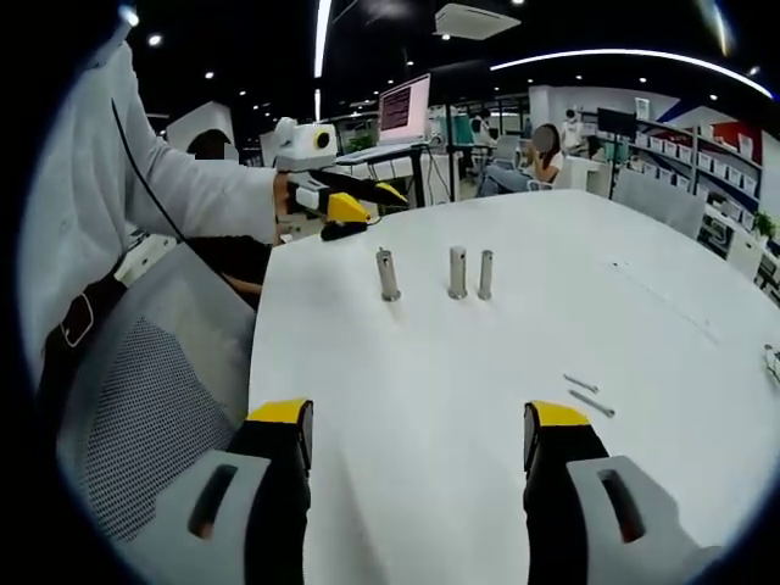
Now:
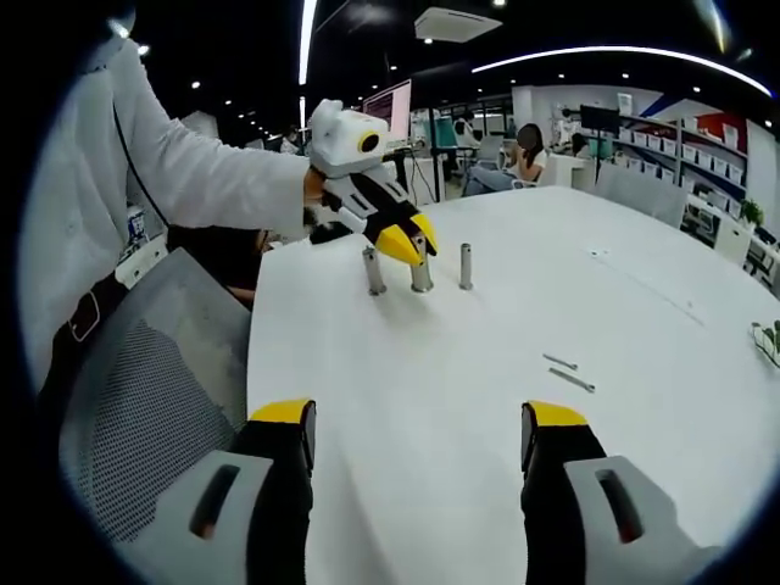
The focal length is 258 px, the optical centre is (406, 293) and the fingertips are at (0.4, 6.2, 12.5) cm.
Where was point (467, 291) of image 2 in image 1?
[484, 301]
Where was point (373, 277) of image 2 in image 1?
[387, 282]
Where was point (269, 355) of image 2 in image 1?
[273, 355]
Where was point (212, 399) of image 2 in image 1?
[215, 397]
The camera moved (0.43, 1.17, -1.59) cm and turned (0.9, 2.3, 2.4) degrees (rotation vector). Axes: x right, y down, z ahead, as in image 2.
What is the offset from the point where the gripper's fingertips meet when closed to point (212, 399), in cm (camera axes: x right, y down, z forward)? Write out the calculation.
Same point in image 1: (215, 397)
Lens distortion: too large to triangulate
Estimated depth ≈ 20.7 cm
Right of the camera ≈ -21.5 cm
Down from the camera ≈ 11.8 cm
Offset = (right, down, depth) − fingertips = (-21.5, 11.8, 20.7) − (0.4, 6.2, 12.5) = (-21.9, 5.6, 8.2) cm
Between the fingers? no
